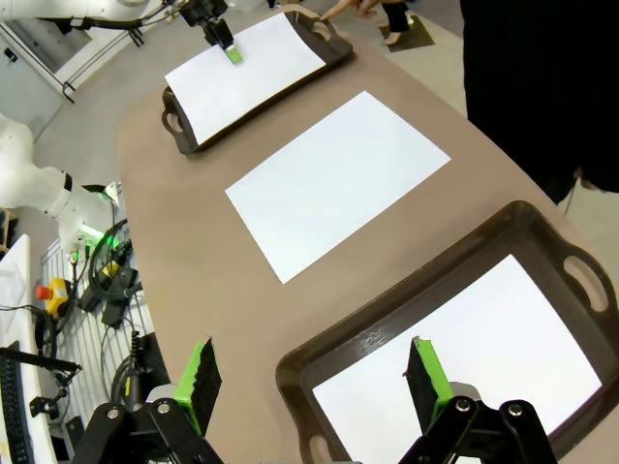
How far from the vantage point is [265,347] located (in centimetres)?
44.4

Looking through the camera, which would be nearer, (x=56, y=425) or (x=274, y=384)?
(x=274, y=384)

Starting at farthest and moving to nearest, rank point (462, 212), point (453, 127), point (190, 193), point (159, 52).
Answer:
point (159, 52) → point (190, 193) → point (453, 127) → point (462, 212)

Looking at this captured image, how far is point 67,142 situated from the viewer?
9.421 feet

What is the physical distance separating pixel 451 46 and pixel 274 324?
6.693 ft

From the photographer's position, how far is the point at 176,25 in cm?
316.1

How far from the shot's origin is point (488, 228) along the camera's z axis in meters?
0.39

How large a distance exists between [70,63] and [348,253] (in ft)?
15.12

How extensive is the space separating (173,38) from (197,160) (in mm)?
3213

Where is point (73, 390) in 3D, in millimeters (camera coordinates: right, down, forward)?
(-612, 403, 689)

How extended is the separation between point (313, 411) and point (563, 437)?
1.002 feet

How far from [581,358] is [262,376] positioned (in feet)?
1.33

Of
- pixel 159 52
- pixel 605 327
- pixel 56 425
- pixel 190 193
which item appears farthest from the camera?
pixel 159 52

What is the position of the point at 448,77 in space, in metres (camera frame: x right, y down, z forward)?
(0.764, -0.858, 1.696)

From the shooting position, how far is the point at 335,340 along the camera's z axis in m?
0.40

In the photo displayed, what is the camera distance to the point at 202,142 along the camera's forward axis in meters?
0.62

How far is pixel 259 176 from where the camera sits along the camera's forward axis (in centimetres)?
57.2

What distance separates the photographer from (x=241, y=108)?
658 millimetres

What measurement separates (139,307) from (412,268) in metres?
0.59

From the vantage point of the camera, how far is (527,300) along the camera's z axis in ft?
1.18

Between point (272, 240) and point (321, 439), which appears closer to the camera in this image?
point (321, 439)

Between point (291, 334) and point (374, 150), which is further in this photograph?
point (374, 150)

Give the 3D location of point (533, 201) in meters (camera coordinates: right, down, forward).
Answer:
(0.305, -0.045, 0.410)
